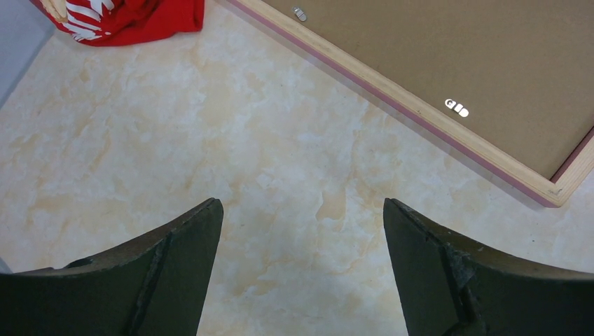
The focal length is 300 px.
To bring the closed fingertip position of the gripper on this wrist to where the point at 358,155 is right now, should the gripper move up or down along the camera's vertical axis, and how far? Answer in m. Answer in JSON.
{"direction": "up", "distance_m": 0.032}

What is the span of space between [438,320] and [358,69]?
27.1 cm

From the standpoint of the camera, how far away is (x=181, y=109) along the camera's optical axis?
365mm

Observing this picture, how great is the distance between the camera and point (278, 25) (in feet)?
1.114

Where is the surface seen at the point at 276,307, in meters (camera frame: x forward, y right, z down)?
(0.314, -0.027, 0.146)

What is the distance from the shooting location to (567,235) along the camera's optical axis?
0.266 meters

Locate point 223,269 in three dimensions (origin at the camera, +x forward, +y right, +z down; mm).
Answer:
(331, -87, 112)

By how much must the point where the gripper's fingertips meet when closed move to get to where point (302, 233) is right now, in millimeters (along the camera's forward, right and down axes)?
(168, 0, 49)

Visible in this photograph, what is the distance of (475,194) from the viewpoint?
286mm

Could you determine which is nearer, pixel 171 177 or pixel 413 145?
pixel 413 145

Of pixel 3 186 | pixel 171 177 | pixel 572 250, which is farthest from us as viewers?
pixel 3 186

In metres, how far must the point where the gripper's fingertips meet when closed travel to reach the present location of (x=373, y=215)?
0.173

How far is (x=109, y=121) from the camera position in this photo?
387 mm

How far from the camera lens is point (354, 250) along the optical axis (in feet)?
0.998

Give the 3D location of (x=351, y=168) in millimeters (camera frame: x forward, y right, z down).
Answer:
(314, 52, 0)

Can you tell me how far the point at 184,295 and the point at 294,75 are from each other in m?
0.279

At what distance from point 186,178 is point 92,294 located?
0.310m

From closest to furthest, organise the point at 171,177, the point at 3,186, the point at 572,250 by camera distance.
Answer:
the point at 572,250 → the point at 171,177 → the point at 3,186

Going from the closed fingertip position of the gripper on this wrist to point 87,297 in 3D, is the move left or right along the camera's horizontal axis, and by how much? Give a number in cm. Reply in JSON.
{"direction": "left", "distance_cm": 4.1}

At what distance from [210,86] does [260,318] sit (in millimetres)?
268

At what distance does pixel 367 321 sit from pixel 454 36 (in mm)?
298

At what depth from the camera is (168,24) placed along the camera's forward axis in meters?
0.362

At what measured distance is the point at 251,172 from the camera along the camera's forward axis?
0.337 meters

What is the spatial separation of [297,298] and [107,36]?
391 mm

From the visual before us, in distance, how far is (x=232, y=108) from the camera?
0.351 m

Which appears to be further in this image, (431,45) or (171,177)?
(171,177)

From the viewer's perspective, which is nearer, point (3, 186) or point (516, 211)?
point (516, 211)
